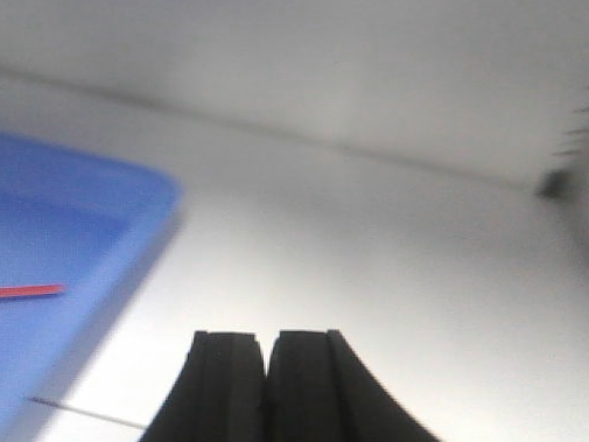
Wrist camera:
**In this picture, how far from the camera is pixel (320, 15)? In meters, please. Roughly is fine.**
0.50 m

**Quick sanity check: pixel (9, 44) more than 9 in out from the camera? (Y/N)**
Y

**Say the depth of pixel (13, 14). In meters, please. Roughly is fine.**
0.54 m

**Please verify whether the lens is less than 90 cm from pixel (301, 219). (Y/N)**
Y

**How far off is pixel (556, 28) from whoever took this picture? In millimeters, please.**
475 mm

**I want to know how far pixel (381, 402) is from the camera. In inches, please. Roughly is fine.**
3 in

